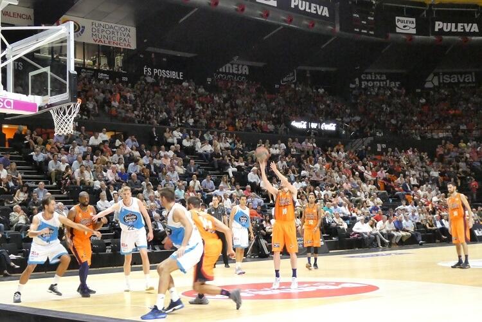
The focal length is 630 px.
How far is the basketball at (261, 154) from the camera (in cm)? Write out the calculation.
Edge pixels: (262, 145), (262, 161)
Real span ≈ 23.8 cm
Span in the image = 161 - 145 = 16 px
Distance = focal length * real span / span in the image = 630 * 23.8 / 16 = 937.1 cm
